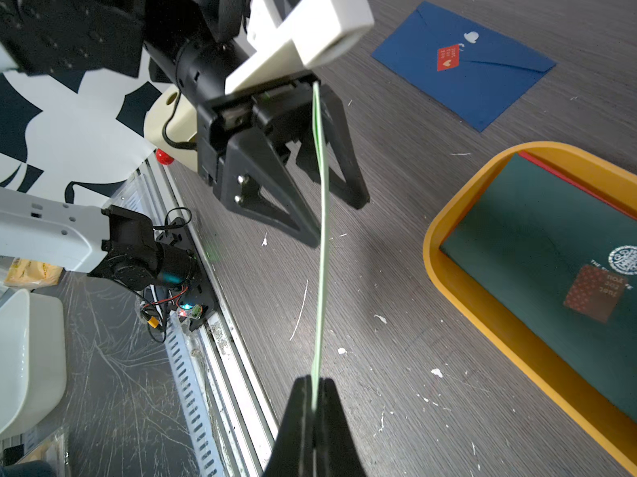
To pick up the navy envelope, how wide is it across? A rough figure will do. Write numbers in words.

Eleven centimetres

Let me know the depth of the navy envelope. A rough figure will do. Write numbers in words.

Thirty-six centimetres

